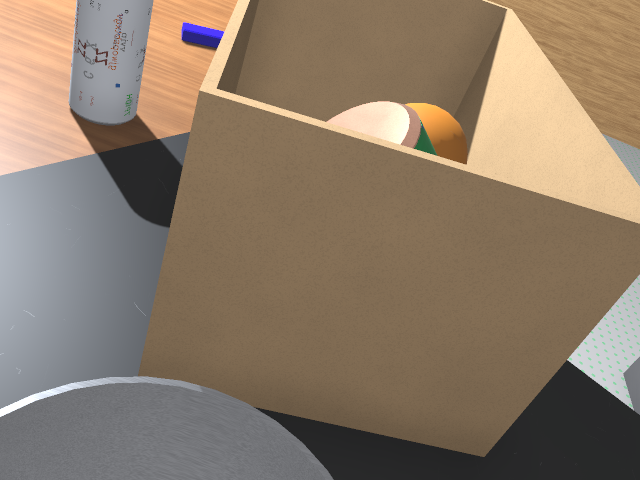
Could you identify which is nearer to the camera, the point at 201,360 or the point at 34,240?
the point at 201,360

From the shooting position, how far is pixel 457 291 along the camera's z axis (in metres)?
0.277

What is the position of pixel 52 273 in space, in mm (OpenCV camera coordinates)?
(-156, 20, 359)

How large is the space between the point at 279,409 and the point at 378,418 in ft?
0.178

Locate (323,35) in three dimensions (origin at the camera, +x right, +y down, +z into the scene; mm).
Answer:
(3, -168, 504)

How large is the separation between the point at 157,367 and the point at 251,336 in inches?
2.17

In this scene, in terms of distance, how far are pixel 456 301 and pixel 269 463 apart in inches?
4.28

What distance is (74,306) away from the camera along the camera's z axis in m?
0.345

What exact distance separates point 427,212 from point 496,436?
0.527 ft

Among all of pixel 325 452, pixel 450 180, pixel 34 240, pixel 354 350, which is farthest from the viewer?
pixel 34 240

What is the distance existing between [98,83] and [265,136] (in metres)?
0.290

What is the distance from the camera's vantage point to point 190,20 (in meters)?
0.717

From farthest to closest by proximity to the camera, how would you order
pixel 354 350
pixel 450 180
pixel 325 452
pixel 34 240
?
1. pixel 34 240
2. pixel 325 452
3. pixel 354 350
4. pixel 450 180

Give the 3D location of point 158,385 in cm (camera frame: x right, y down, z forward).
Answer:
(-6.6, 5.9, 25.0)

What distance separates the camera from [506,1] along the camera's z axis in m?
3.092

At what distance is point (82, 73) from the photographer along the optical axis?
18.37 inches

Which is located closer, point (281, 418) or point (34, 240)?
point (281, 418)

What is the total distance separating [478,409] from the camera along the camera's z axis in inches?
12.93

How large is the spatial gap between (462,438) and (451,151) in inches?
6.51

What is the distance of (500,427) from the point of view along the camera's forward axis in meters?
0.337

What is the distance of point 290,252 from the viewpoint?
266 mm

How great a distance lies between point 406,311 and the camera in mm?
286
